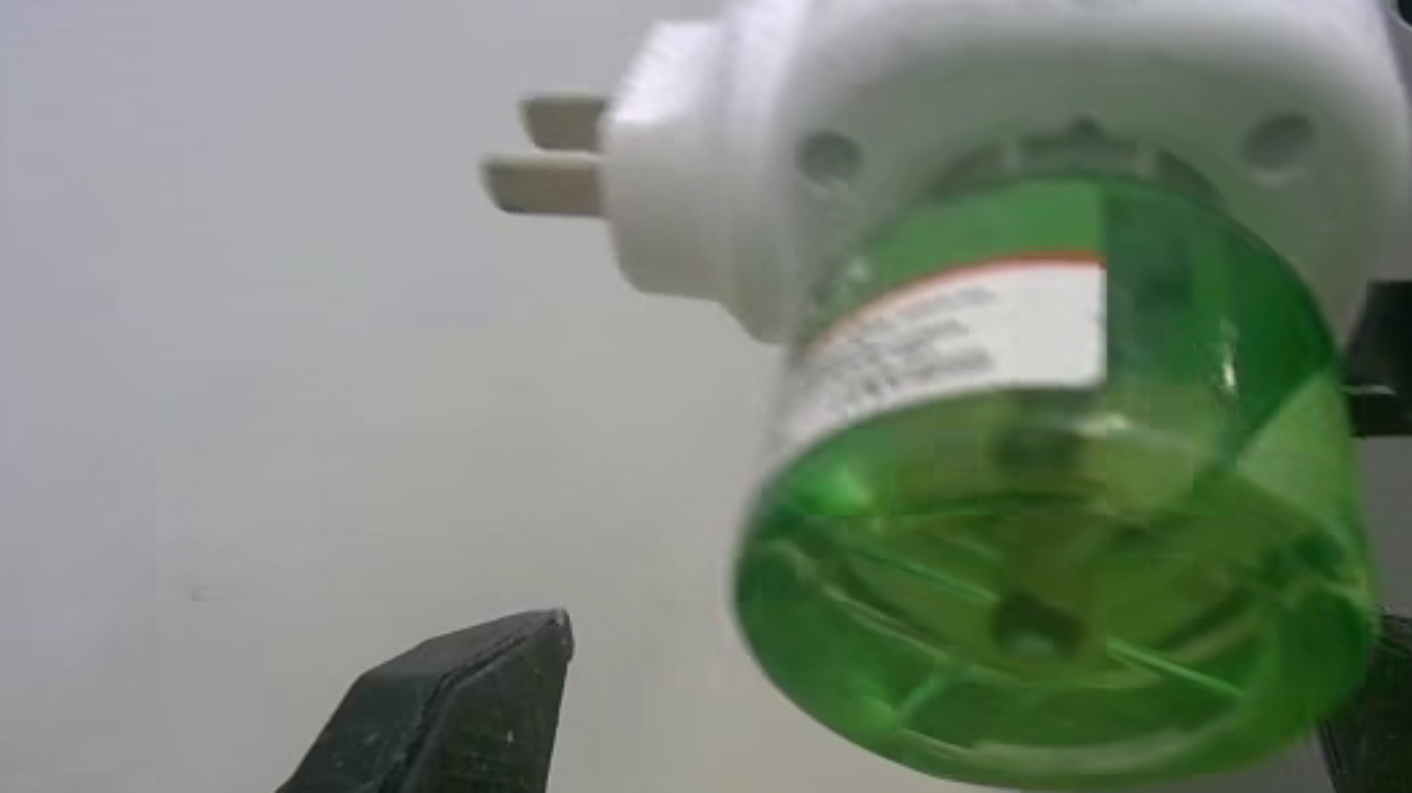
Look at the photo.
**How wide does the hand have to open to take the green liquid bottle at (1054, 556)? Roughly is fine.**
My estimate is 41 mm.

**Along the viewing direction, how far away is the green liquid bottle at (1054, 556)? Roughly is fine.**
70 mm from the camera.

